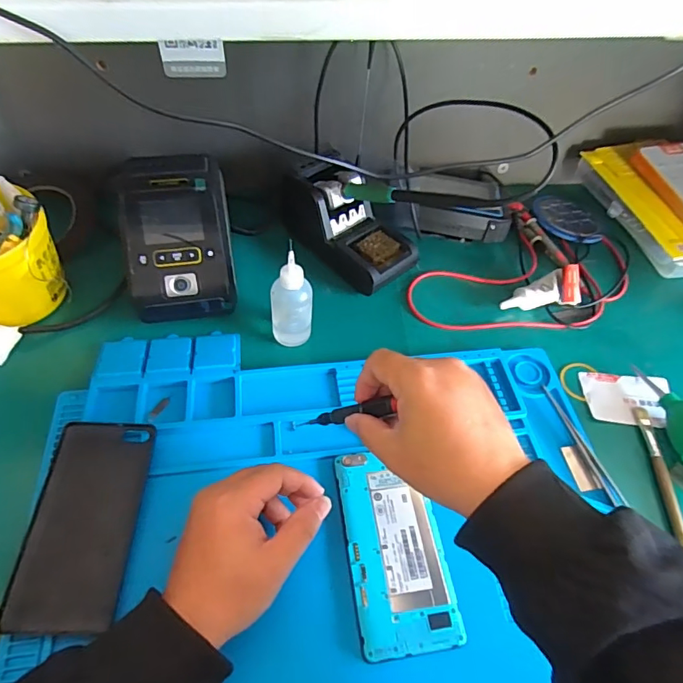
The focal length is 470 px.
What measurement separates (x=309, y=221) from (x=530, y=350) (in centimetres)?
25.9

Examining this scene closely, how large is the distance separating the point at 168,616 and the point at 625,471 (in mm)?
368

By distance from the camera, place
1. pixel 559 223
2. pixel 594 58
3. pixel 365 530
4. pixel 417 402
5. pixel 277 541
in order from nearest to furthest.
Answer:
pixel 417 402 < pixel 277 541 < pixel 365 530 < pixel 594 58 < pixel 559 223

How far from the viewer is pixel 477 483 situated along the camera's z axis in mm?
243

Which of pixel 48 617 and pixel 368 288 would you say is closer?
pixel 48 617

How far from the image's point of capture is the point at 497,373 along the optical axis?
447 millimetres

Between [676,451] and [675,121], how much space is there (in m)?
0.437

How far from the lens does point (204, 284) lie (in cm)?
42.5

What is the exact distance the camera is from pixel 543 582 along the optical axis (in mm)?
221

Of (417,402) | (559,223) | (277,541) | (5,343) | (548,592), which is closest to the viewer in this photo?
(548,592)

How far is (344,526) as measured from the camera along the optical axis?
0.356 m

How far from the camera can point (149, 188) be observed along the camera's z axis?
1.401 feet

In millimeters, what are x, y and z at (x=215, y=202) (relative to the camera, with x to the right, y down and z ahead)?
(-114, -126, 431)

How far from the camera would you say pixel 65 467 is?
0.359m

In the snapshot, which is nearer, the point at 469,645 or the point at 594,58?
the point at 469,645

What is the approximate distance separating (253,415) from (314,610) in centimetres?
15.7

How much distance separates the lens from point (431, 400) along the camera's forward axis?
0.259 metres

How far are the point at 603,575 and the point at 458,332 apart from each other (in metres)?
0.300

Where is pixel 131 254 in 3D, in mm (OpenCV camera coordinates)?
(-182, -76, 412)

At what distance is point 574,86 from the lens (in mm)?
522

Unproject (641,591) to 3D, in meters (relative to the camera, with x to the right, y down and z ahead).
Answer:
(0.124, 0.103, 0.196)

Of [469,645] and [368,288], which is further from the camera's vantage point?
[368,288]

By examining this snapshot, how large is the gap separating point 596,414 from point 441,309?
0.176 meters
